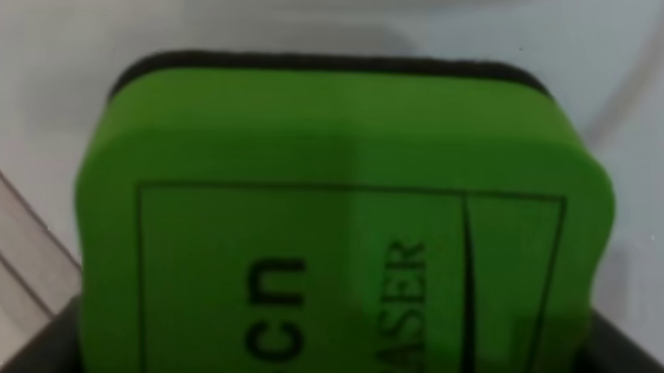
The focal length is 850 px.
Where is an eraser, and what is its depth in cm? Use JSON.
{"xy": [344, 258], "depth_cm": 9.0}
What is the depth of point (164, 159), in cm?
8.6
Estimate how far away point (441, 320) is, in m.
0.093
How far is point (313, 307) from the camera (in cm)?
9.2
